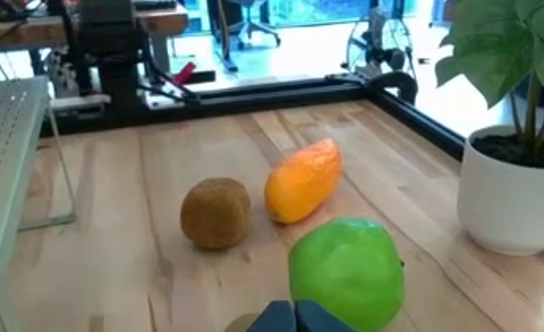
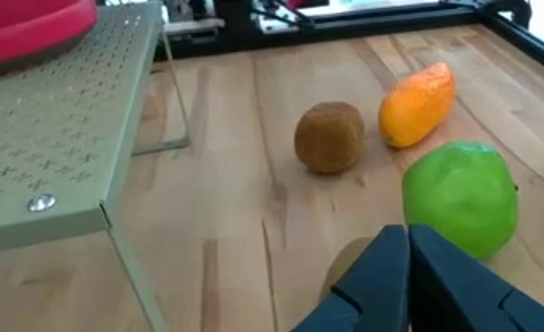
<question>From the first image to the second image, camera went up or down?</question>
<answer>down</answer>
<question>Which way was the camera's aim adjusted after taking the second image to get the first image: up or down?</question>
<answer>up</answer>
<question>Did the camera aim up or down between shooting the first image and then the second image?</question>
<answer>down</answer>
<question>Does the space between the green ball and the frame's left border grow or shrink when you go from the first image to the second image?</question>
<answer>grow</answer>
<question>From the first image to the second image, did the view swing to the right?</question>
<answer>no</answer>
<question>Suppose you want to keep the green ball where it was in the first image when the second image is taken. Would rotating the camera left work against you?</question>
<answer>yes</answer>
